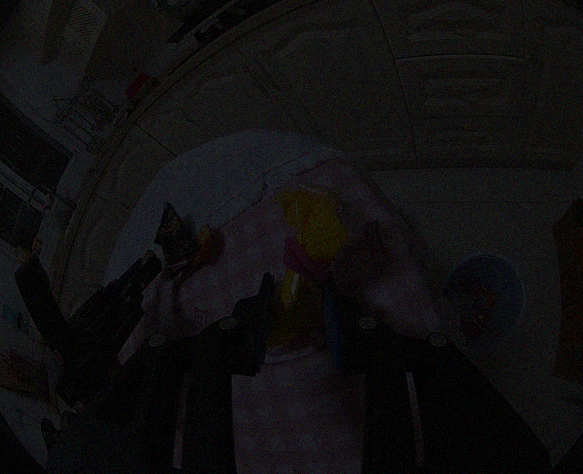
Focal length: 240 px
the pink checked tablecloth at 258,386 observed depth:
138 mm
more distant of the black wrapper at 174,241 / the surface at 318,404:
the black wrapper at 174,241
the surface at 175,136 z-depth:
1013 mm
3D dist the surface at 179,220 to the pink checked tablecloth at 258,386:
182 mm
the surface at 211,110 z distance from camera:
801 mm
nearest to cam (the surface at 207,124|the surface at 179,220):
the surface at 179,220
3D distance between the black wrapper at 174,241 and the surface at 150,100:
951 mm
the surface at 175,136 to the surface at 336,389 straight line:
1239 mm
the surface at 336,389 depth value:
113 mm
